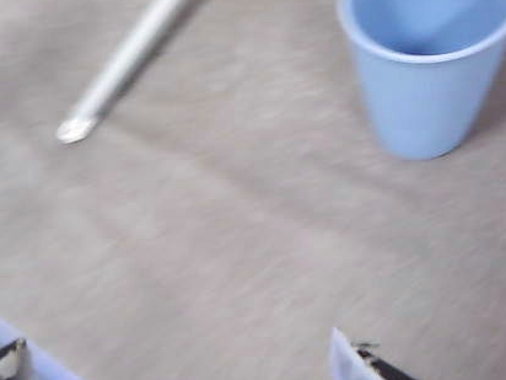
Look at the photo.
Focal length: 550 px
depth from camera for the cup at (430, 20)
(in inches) about 12.2 inches
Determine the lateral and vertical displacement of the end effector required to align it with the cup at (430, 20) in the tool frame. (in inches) right by 5.4 inches and up by 3.1 inches
